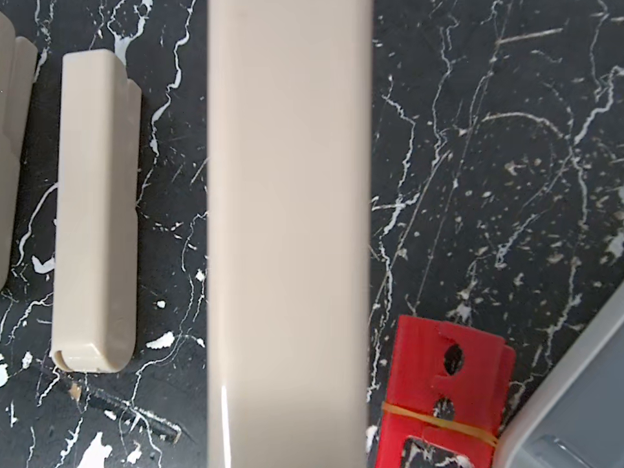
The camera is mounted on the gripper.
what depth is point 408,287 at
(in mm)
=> The camera is 199 millimetres from point 408,287.
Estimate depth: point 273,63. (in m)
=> Around 0.068 metres.
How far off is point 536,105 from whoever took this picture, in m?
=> That's 0.209 metres.
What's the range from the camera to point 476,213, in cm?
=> Somewhere near 20.2 centimetres.
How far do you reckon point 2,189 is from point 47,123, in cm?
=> Around 4.4 centimetres, point to point.
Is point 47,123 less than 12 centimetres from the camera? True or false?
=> false
